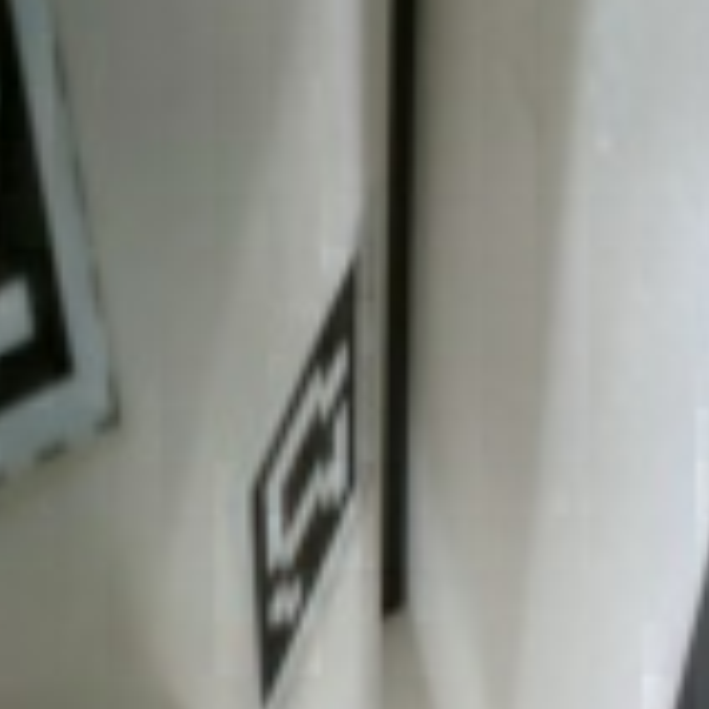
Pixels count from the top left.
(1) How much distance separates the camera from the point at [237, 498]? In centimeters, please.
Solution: roughly 9.6 cm
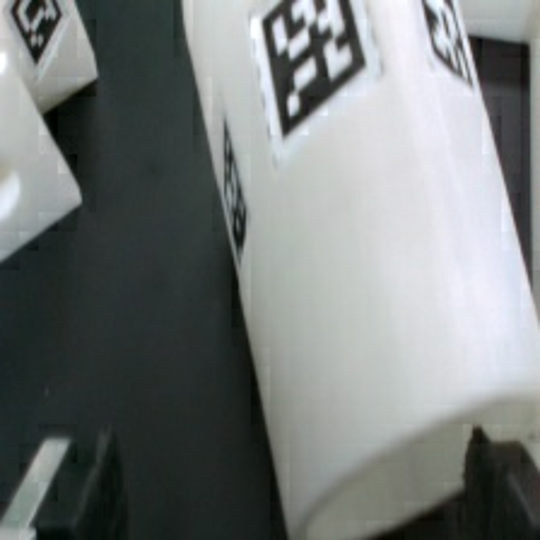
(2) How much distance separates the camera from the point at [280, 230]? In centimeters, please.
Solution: roughly 8.4 cm
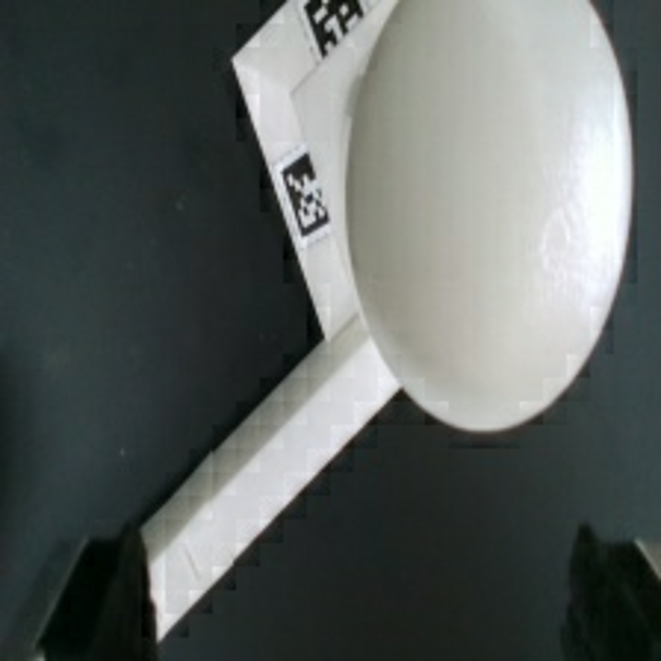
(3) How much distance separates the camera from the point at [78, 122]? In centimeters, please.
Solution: roughly 20.3 cm
